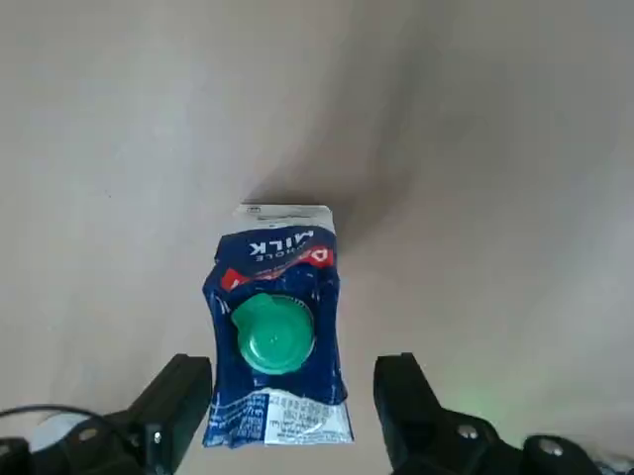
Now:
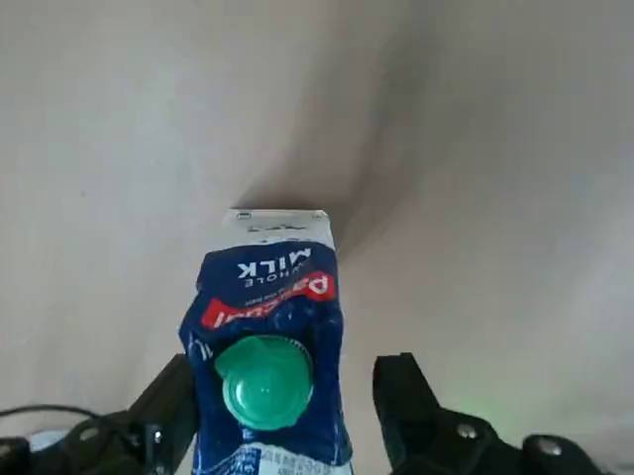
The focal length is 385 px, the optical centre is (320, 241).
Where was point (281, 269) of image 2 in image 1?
[288, 247]
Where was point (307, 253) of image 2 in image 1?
[310, 234]
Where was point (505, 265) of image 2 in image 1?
[496, 260]
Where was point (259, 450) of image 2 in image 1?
[267, 395]
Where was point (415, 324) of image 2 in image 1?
[412, 314]
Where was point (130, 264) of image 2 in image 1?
[151, 254]
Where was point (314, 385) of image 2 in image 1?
[315, 337]
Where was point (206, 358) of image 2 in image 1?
[224, 312]
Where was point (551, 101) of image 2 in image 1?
[535, 108]
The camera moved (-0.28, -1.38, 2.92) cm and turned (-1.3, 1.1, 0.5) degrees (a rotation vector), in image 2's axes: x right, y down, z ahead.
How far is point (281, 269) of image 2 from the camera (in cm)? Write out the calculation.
Same point in image 1: (288, 247)
Lens distortion: small
With the camera's turn undone = (288, 247) rotated by (1.3, -1.1, -0.5) degrees = (281, 239)
Shift in y = 239 − 269 = -30 px
Pixels from centre = 239 − 241 = -2 px
Depth = (focal length × move down − pixels from centre × move ahead) ÷ shift = (385 × (-1.38) − (-2) × 2.92) ÷ (-30) = (-531.3 − (-5.84)) ÷ (-30) = -525.46 ÷ (-30) = 17.5 cm
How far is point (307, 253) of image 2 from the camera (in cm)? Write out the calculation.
Same point in image 1: (310, 234)
Lens distortion: small
With the camera's turn undone = (310, 234) rotated by (1.3, -1.1, -0.5) degrees = (302, 225)
Shift in y = 225 − 253 = -28 px
Pixels from centre = 225 − 241 = -16 px
Depth = (focal length × move down − pixels from centre × move ahead) ÷ shift = (385 × (-1.38) − (-16) × 2.92) ÷ (-28) = (-531.3 − (-46.72)) ÷ (-28) = -484.58 ÷ (-28) = 17.3 cm
